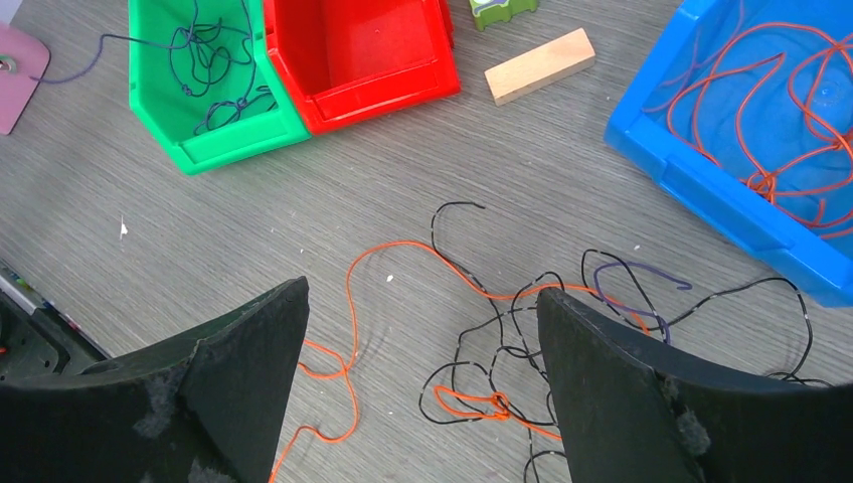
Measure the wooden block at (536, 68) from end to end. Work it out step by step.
True size ≈ 7.5 cm
Edges: (490, 89), (590, 44)
Size in pixels = √((590 − 490)² + (89 − 44)²) = 110 px
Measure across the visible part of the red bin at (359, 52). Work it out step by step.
True size ≈ 12.2 cm
Edges: (277, 69), (450, 45)
Size in pixels = √((450 − 277)² + (69 − 45)²) = 175 px
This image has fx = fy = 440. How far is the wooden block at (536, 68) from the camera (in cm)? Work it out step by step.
Depth = focal length × true size ÷ size in pixels = 440 × 7.5 ÷ 110 = 30.0 cm
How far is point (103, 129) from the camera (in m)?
0.44
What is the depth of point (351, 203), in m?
0.35
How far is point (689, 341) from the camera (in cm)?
26.8
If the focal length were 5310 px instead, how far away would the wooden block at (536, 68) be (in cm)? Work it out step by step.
Depth = focal length × true size ÷ size in pixels = 5310 × 7.5 ÷ 110 = 362.0 cm
